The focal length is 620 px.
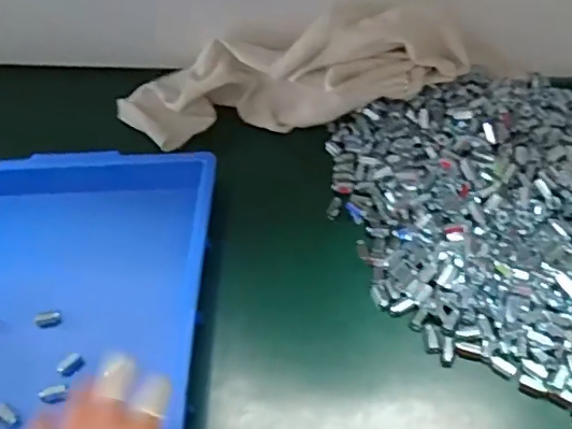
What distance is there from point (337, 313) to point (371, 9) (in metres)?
0.311

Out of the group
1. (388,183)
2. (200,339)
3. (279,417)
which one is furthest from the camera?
(388,183)

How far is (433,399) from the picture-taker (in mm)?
510

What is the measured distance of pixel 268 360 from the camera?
1.803ft

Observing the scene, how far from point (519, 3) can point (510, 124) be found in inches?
18.29

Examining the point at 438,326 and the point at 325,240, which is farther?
the point at 325,240

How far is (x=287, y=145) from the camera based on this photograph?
69.2cm

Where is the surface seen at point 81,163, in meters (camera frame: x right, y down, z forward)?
(-0.205, -0.051, 0.639)

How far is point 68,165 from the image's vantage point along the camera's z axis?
2.070ft

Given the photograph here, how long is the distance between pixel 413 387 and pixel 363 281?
0.109 metres

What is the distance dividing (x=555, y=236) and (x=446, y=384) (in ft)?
0.580

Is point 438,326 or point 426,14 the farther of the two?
point 426,14

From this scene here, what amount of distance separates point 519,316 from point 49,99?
1.994ft

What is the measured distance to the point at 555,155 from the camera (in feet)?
1.964

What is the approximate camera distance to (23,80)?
79.2cm

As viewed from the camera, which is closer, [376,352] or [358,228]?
[376,352]

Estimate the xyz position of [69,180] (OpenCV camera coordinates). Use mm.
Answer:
(-214, -34, 629)

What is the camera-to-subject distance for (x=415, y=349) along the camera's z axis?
53.8 centimetres

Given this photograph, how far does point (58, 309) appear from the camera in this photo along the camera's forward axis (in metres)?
0.595

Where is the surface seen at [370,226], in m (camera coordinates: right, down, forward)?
(0.084, 0.012, 0.607)

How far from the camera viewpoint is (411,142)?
64.4 cm

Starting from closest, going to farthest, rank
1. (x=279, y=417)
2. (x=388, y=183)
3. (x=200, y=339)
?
(x=279, y=417) < (x=200, y=339) < (x=388, y=183)

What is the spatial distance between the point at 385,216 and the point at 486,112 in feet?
0.519
